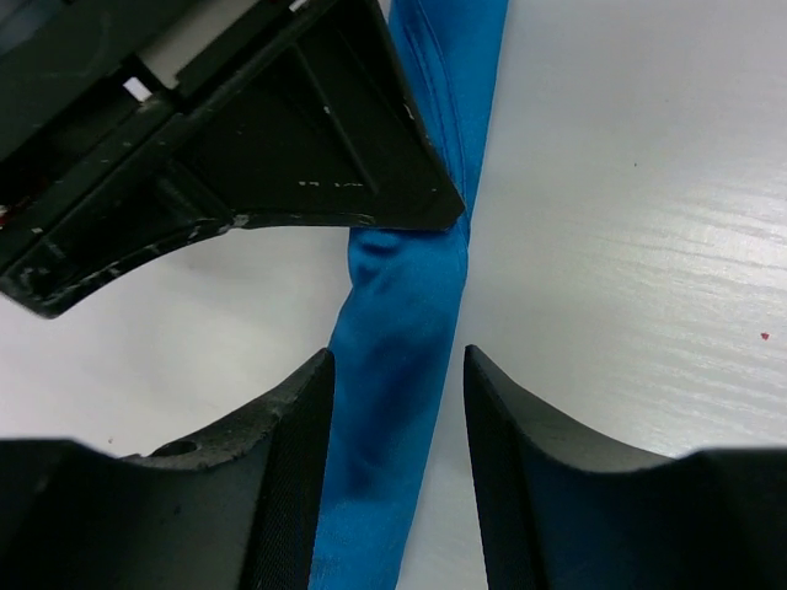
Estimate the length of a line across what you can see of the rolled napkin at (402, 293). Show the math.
Physical size ≈ 3.8 cm
Endpoints: (352, 284), (460, 304)
Size in pixels = √((460 − 352)² + (304 − 284)²) = 110 px
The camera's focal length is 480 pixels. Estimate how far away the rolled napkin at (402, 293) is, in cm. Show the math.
Distance from the camera = focal length × physical size / size in pixels = 480 × 3.8 / 110 = 16.6 cm
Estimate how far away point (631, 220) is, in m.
0.159
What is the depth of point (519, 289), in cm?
17.2
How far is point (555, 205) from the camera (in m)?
0.168
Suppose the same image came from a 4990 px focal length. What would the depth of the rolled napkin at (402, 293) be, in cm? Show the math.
Distance from the camera = focal length × physical size / size in pixels = 4990 × 3.8 / 110 = 172.4 cm
